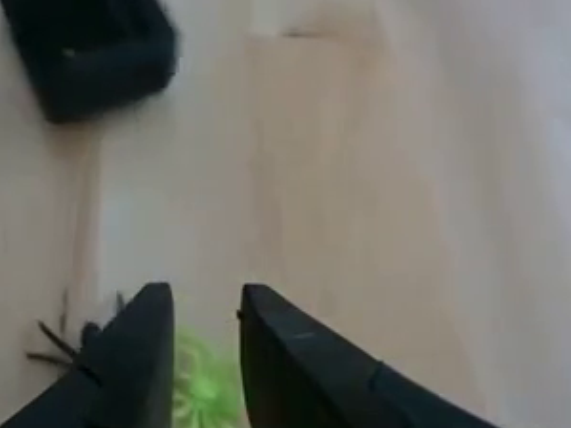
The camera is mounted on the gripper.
[request] How much larger is the depth of the point at (x=556, y=104) than that of the point at (x=126, y=394) in cm?
[reply] It's 14.1 centimetres deeper.
[request] What's the distance to the point at (x=209, y=291) from the camera position in cm?
[reply] Looks like 15.2 centimetres.
[request] closer one? the point at (x=350, y=406) / the point at (x=463, y=128)
[reply] It looks like the point at (x=350, y=406) is nearer.
[request] Between the point at (x=350, y=406) and the point at (x=463, y=128), how far is it in cm?
[reply] About 14.0 centimetres, straight-line.
[request] Has the point at (x=92, y=276) got more than 9 centimetres of space between it and the camera? Write 1 for yes and 0 for no.
[reply] 1
[request] From the camera, how far is the point at (x=438, y=379) in cm?
[reply] Maybe 15.4 centimetres.
